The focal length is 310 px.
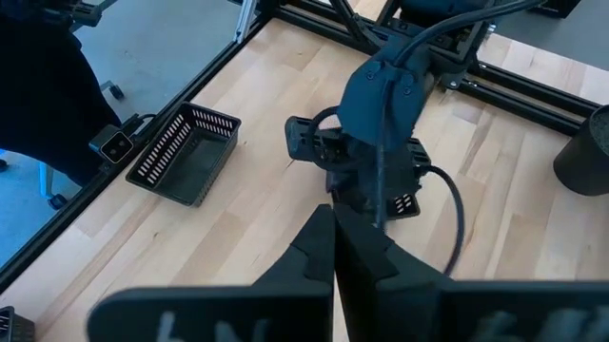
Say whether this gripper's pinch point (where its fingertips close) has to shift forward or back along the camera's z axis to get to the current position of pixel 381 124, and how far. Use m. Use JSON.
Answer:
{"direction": "forward", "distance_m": 0.130}

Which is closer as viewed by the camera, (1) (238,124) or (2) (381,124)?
(2) (381,124)

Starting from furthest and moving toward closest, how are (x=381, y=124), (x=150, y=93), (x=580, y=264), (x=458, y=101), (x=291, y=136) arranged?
(x=150, y=93) > (x=458, y=101) > (x=580, y=264) > (x=291, y=136) > (x=381, y=124)

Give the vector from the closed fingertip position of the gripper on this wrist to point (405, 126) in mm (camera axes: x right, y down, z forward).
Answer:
(67, -53, 126)

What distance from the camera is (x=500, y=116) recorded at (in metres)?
0.552

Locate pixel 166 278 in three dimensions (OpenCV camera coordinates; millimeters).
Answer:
(-189, 148, 423)

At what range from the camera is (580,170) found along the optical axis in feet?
1.478

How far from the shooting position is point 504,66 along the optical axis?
60.5cm

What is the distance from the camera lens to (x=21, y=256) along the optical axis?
43.7 cm

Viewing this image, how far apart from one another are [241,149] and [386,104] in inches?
13.16

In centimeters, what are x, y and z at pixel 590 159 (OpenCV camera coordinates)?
(40.1, -1.7, 42.8)

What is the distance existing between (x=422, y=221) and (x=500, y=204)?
5.02 inches

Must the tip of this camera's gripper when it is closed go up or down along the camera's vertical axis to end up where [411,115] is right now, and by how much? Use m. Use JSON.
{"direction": "up", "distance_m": 0.060}

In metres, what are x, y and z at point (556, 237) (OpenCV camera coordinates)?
(0.370, 0.096, 0.448)

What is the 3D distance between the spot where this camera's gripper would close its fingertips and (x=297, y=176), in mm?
389

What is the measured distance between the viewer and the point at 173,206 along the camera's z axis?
47.3cm

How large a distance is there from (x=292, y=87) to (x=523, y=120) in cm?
42.2

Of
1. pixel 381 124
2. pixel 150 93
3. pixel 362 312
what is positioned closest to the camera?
pixel 362 312

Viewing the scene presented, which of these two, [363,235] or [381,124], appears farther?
[381,124]

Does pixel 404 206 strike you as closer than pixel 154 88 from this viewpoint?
Yes

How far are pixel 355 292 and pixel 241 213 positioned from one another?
408 mm

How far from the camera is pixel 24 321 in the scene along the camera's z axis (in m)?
0.378

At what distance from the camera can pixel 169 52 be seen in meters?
1.785

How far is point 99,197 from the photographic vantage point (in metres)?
0.483

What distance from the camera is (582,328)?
1.40 inches

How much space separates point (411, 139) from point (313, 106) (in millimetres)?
224

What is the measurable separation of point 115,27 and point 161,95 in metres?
0.690
